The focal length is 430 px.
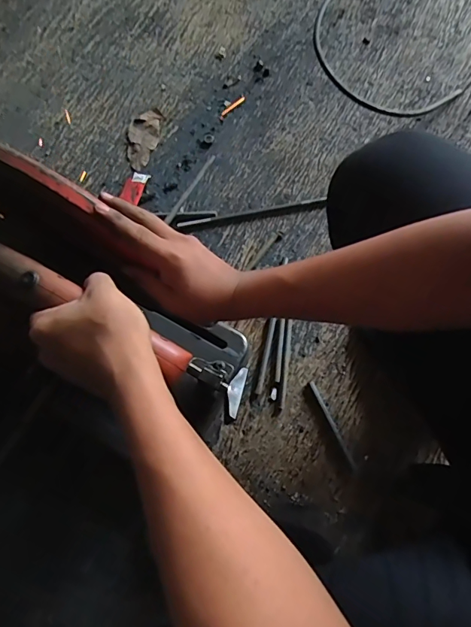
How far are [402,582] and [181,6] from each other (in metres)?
1.156

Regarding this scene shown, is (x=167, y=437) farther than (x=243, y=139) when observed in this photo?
No

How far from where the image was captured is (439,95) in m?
0.870

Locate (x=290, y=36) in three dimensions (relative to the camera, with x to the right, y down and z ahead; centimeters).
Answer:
(12.2, -60.9, 93.8)

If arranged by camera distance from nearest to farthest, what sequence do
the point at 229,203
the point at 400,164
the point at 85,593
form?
the point at 400,164 < the point at 85,593 < the point at 229,203

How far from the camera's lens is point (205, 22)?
0.965 meters

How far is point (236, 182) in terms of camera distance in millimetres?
842

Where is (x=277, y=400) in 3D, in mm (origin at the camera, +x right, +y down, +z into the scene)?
(70, 146, 717)

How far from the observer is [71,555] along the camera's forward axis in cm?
65.7

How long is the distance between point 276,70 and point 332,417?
726mm

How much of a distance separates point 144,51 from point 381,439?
942 mm

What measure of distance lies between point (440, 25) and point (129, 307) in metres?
1.015

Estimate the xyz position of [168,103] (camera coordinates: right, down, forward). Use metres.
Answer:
(-0.141, -0.447, 0.906)

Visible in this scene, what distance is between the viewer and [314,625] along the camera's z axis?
0.198 metres

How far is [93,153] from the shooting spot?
882mm

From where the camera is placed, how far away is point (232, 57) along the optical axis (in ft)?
3.057

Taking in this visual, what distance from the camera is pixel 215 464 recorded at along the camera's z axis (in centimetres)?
26.2

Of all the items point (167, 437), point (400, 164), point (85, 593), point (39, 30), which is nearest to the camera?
point (167, 437)

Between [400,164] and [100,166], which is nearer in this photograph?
[400,164]

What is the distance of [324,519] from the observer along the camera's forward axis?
0.663m

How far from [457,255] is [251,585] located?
0.229m

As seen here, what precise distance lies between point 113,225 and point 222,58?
2.463 ft

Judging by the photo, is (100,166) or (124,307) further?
(100,166)
